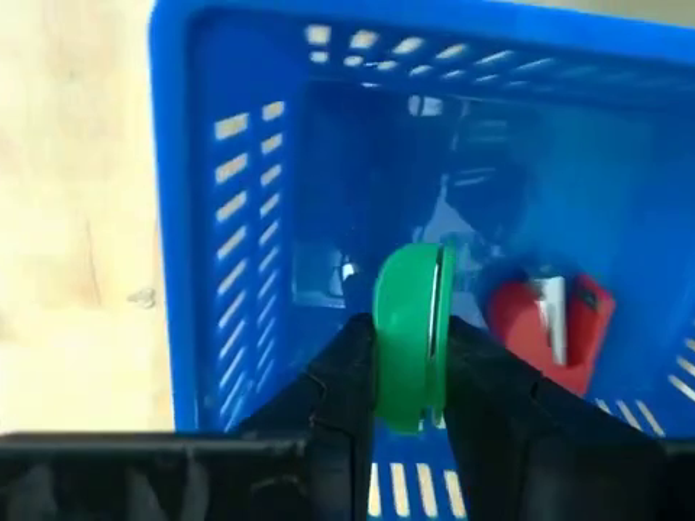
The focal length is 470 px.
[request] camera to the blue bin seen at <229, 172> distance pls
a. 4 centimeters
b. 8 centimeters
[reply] b
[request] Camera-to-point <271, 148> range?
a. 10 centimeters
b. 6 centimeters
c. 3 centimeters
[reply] a
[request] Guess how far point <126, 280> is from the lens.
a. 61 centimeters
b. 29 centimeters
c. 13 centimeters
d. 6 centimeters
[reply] c
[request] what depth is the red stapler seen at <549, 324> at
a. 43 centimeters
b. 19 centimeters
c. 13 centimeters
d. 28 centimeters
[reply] c
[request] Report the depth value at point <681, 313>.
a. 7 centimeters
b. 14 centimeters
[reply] b
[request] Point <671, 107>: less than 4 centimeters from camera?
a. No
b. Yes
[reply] a
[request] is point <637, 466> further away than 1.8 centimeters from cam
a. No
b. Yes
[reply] b
